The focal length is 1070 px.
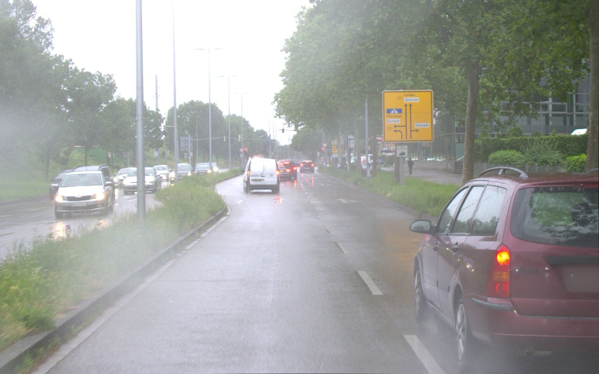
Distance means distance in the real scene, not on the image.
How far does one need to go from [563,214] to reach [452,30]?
31.2 metres

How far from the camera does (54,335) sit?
8.59 metres

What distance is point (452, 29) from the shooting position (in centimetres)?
3705

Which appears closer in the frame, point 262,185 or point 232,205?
point 232,205

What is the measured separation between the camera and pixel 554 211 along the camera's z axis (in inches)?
260

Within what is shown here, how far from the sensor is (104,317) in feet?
34.3

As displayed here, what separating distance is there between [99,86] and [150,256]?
61807mm

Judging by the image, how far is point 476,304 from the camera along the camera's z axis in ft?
22.6

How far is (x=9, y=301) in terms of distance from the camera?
913 centimetres

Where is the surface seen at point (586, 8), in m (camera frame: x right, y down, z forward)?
(5.76, -3.47, 21.32)

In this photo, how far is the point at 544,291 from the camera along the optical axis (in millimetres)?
6547

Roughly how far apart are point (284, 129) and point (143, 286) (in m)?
42.3

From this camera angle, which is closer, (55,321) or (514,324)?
(514,324)

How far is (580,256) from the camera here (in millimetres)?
6527

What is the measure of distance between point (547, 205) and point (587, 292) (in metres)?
0.58

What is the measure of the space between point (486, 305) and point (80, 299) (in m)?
4.96

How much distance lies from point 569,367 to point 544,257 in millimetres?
683

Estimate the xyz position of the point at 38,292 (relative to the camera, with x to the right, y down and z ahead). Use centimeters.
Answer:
(-230, 96, 949)

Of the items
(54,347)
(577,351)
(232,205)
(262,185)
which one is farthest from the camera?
(262,185)

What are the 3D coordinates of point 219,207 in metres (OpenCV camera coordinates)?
(-2.18, 0.67, 30.03)

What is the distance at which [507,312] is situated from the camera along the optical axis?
643 cm

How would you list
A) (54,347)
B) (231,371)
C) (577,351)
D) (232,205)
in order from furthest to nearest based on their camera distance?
1. (232,205)
2. (54,347)
3. (231,371)
4. (577,351)

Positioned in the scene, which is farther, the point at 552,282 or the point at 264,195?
the point at 264,195
